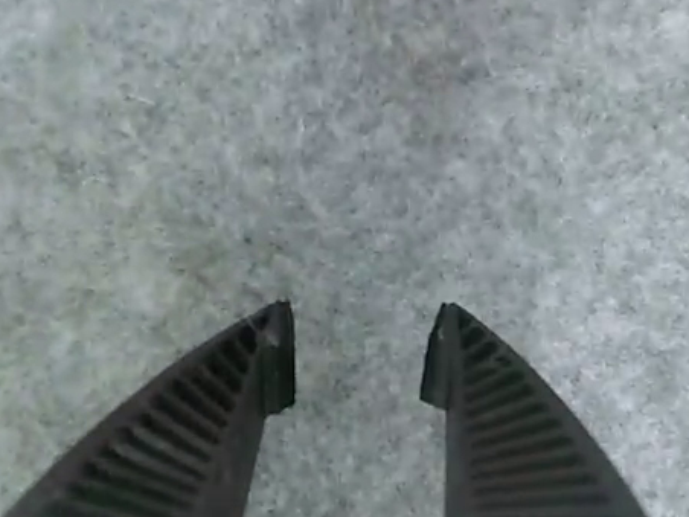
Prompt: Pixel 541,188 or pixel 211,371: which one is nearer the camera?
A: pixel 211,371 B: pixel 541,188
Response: A

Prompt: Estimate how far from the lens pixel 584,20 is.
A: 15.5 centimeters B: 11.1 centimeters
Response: A

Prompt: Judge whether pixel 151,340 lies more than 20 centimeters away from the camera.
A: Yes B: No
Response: B

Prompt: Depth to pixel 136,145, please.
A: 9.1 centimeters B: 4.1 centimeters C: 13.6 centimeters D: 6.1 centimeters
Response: C

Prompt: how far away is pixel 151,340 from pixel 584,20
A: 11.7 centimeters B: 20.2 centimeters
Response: A

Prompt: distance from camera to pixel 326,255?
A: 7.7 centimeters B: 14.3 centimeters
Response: B

